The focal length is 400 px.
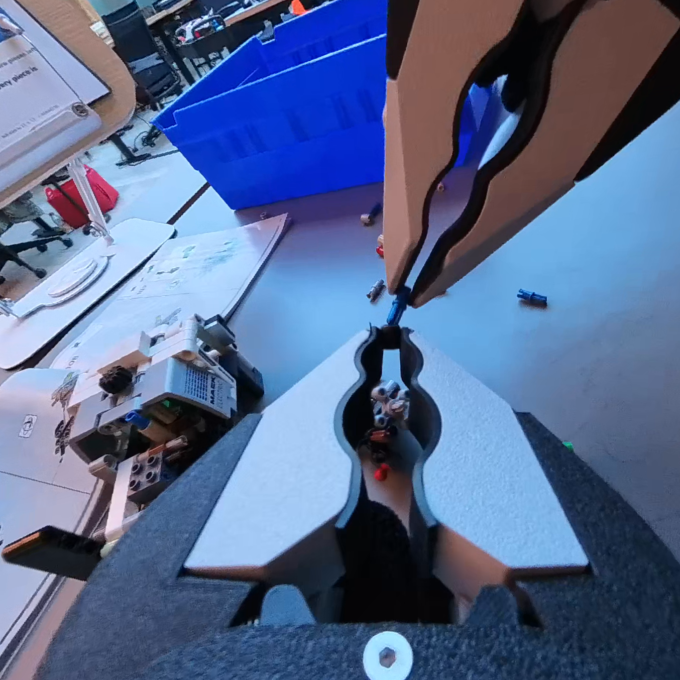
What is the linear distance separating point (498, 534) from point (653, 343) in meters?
0.157

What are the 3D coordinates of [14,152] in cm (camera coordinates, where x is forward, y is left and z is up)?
(39.0, 25.8, 14.8)

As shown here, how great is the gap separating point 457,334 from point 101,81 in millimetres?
428

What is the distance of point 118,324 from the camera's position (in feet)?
1.331

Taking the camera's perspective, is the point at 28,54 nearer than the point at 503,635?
No

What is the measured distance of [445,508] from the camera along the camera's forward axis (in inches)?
2.70

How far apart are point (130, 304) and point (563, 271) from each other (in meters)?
0.383

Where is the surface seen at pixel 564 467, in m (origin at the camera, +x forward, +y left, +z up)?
(0.074, -0.046, -0.026)

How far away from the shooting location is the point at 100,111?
1.440 ft

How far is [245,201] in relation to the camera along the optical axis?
18.45 inches

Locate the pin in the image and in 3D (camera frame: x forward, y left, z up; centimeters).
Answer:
(397,309), at (14.5, -2.2, 1.0)

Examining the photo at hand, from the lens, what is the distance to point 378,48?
29.4cm

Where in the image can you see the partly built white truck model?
(163, 397)

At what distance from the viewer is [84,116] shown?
416mm

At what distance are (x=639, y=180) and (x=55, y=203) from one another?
423.3 centimetres

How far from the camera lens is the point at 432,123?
118 mm

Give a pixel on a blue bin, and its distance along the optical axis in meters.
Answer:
(288, 115), 0.364 meters

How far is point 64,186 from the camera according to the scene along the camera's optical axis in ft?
11.773
